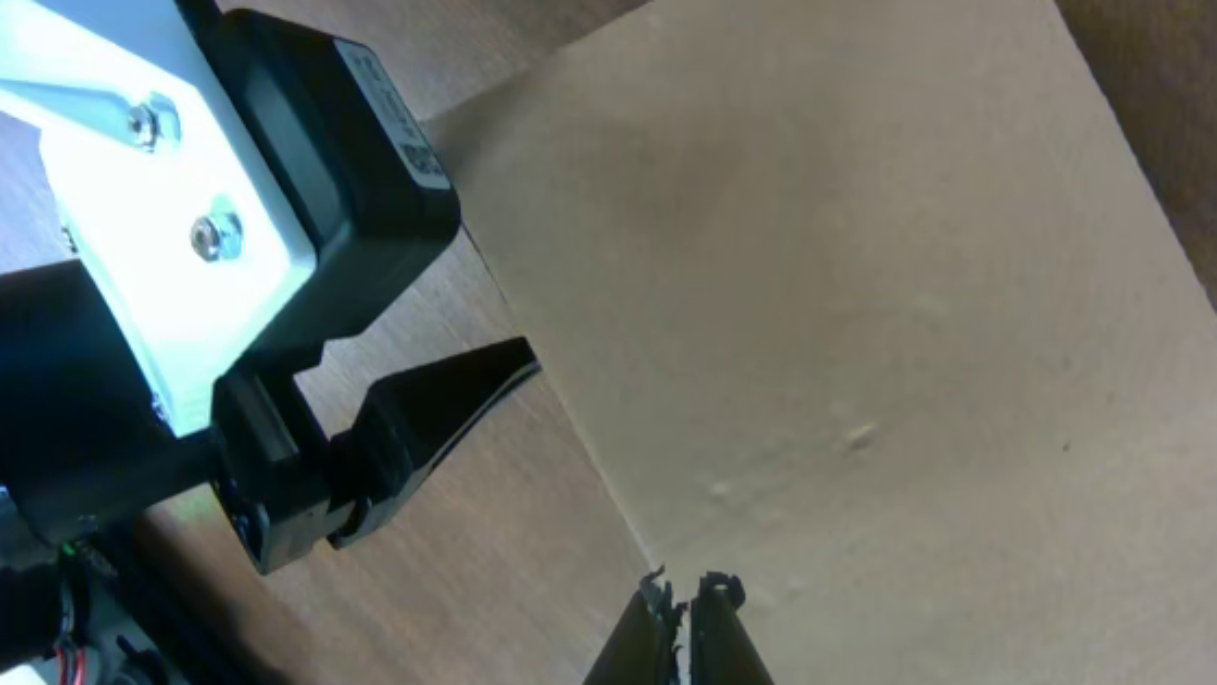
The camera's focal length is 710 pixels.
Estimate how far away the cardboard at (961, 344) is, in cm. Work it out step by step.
True size ~ 13.6 cm
Edges: (628, 521), (1172, 233)
Size in pixels = sqrt((1172 - 628)**2 + (521 - 233)**2) = 616 px
Depth = focal length * true size / size in pixels = 710 * 13.6 / 616 = 15.7 cm
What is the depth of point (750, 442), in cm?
15.2
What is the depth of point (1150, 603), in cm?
15.4
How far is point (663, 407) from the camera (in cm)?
15.2
